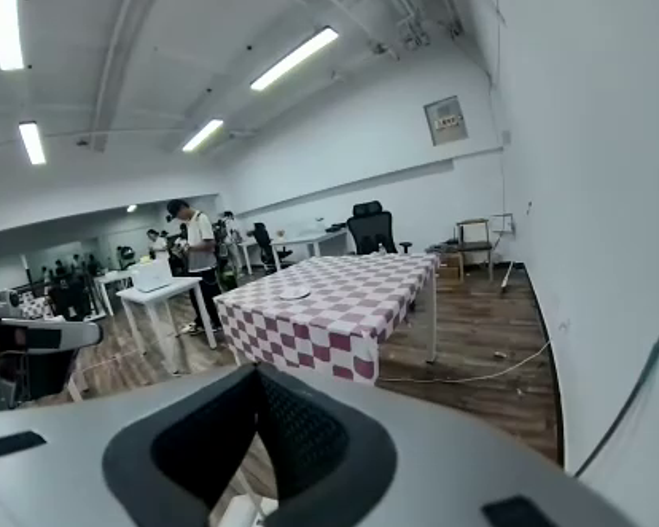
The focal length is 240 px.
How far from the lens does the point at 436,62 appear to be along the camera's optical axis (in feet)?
8.579

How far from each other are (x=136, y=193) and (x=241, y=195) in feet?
7.643

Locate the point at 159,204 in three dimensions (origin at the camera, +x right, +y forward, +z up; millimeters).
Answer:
(-4001, 4716, 1428)

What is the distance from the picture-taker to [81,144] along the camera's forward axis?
1896 millimetres

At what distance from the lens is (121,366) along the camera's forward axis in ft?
5.826

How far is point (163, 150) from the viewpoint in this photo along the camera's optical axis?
13.350ft

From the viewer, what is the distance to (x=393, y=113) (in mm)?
3136

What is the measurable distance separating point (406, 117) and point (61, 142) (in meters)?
5.828

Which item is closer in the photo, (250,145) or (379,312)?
(379,312)

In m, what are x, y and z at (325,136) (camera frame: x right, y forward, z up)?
(0.014, 3.737, 2.087)

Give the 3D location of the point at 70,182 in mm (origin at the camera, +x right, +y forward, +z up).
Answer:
(-4482, 2551, 1459)

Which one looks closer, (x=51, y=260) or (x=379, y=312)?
(x=379, y=312)

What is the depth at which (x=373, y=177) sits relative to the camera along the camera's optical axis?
3636 millimetres

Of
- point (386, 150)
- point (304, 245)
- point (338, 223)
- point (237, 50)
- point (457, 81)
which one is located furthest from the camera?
point (304, 245)

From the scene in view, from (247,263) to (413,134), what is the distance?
160.00 inches

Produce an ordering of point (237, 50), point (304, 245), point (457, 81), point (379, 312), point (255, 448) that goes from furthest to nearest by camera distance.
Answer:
point (304, 245)
point (457, 81)
point (237, 50)
point (255, 448)
point (379, 312)

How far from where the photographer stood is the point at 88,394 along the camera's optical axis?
4.245 feet

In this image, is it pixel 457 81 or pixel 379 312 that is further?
pixel 457 81

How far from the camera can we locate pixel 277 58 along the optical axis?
254.7 cm

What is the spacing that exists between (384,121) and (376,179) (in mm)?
841

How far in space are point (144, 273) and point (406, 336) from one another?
2.319 m

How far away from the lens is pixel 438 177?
318.4cm

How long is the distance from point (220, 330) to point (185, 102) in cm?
362.1
